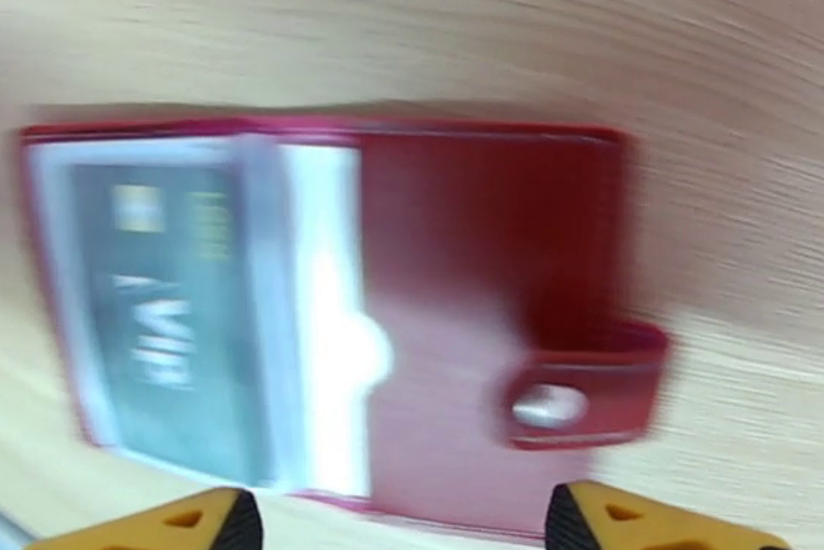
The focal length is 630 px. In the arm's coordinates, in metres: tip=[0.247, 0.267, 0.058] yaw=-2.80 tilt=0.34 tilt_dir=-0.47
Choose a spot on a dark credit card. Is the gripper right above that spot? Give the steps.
Dark credit card: at (167, 293)
Going straight down, the gripper lands at: (460, 370)
Error right in the image: about -0.071 m
Error up in the image: about 0.016 m
Image right, in the arm's axes = (cos(yaw), sin(yaw)) = (cos(-2.80), sin(-2.80)) = (-0.942, -0.335)
Image up, in the arm's axes = (-sin(yaw), cos(yaw)) = (0.335, -0.942)
Move = error right * image right + error up * image up = -0.071 * (-0.942, -0.335) + 0.016 * (0.335, -0.942) = (0.072, 0.009) m
New position = tip + move = (0.247, 0.267) + (0.072, 0.009) = (0.319, 0.276) m
Distance to move = sqrt(0.072^2 + 0.009^2) = 0.073 m
Lined up (within 0.02 m)? 0.073 >= 0.02, so no
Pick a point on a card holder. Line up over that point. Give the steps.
Card holder: at (365, 315)
Going straight down, the gripper lands at: (460, 370)
Error right in the image: about -0.022 m
Error up in the image: about 0.013 m
Image right, in the arm's axes = (cos(yaw), sin(yaw)) = (cos(-2.80), sin(-2.80)) = (-0.942, -0.335)
Image up, in the arm's axes = (-sin(yaw), cos(yaw)) = (0.335, -0.942)
Move = error right * image right + error up * image up = -0.022 * (-0.942, -0.335) + 0.013 * (0.335, -0.942) = (0.025, -0.005) m
New position = tip + move = (0.247, 0.267) + (0.025, -0.005) = (0.272, 0.262) m
Distance to move = sqrt(0.025^2 + (-0.005)^2) = 0.025 m
Lined up to begin with (within 0.02 m)? 0.025 >= 0.02, so no
